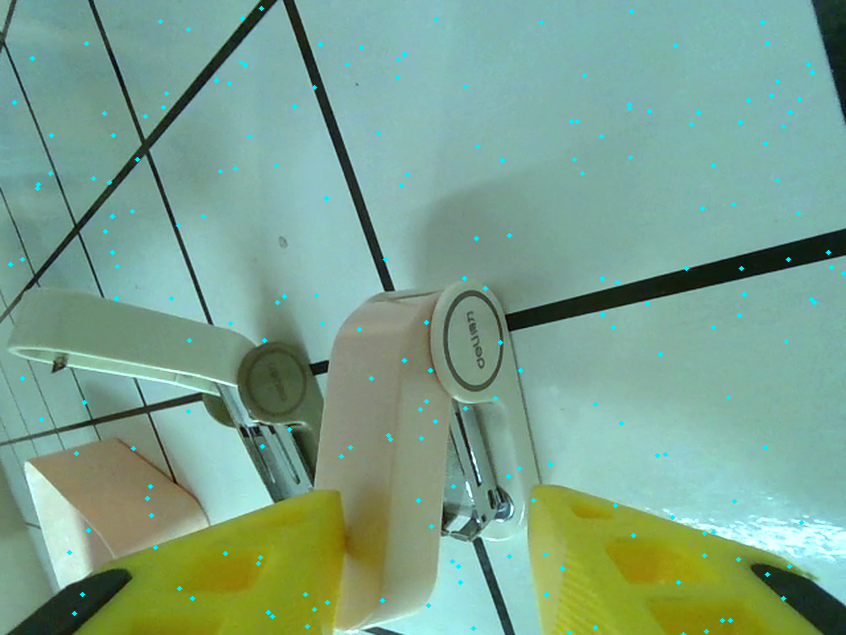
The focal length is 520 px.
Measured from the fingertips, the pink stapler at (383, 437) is 1.7 cm away.
